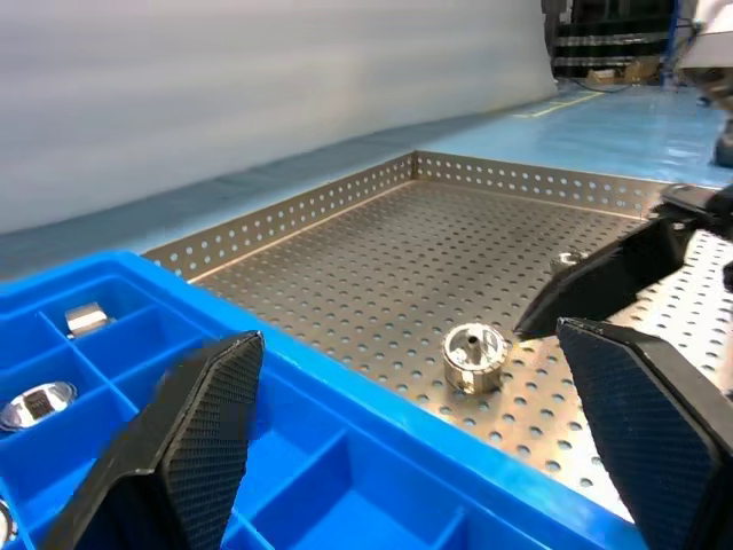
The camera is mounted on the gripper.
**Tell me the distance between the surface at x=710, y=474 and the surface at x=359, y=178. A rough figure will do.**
roughly 54cm

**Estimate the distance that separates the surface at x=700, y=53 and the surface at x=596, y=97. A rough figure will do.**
It comes to 113cm.

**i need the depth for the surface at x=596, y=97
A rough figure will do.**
Roughly 110cm from the viewpoint.

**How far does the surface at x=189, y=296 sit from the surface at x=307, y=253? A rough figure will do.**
19cm or so.

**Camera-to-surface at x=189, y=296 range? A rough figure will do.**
Looks like 27cm.

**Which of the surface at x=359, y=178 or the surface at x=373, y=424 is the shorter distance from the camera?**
The nearer one is the surface at x=373, y=424.

